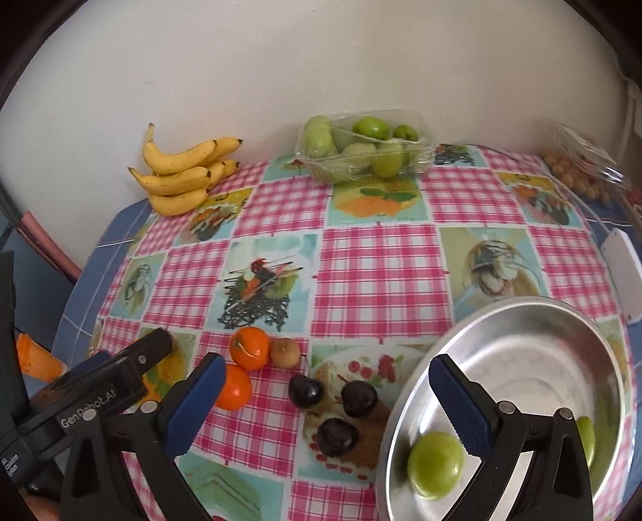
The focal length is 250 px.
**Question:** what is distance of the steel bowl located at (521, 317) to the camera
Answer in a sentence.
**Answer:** The steel bowl located at (521, 317) lies at roughly 0.151 m from the camera.

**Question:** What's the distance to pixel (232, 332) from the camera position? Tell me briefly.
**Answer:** The depth of pixel (232, 332) is 0.233 m.

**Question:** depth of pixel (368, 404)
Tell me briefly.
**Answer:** The camera depth at pixel (368, 404) is 0.156 m.

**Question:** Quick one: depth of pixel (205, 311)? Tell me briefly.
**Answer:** Along the camera's viewing axis, pixel (205, 311) is 0.254 m out.

